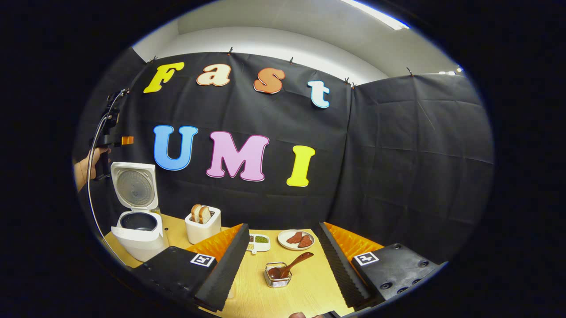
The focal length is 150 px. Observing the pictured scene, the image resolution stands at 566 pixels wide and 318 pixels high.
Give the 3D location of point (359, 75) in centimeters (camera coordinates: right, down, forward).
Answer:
(97.9, -126.5, 133.0)

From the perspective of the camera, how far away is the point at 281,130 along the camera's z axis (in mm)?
888

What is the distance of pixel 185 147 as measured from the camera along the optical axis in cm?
71.5

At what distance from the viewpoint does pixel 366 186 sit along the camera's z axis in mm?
834

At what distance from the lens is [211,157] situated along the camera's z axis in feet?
2.57

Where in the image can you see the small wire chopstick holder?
(277, 282)

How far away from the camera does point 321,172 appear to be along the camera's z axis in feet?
3.28

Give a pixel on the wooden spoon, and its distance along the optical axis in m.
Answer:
[289, 266], 0.330 m

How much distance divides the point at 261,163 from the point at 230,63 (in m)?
0.88

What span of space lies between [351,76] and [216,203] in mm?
1911

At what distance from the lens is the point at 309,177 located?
96.9cm

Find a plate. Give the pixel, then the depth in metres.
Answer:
(296, 240), 0.648 metres

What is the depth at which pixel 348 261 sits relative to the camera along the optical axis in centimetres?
6.4

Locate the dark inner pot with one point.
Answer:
[132, 221]

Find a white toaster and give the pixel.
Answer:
(202, 226)

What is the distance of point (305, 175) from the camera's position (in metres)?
0.96

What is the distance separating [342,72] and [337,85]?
18.63 inches

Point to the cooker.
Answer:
(139, 238)

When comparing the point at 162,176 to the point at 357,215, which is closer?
the point at 162,176

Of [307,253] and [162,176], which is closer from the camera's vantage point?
[307,253]

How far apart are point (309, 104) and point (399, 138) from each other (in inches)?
26.62

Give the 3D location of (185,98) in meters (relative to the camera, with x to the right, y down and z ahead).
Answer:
(-0.630, -0.463, 0.669)
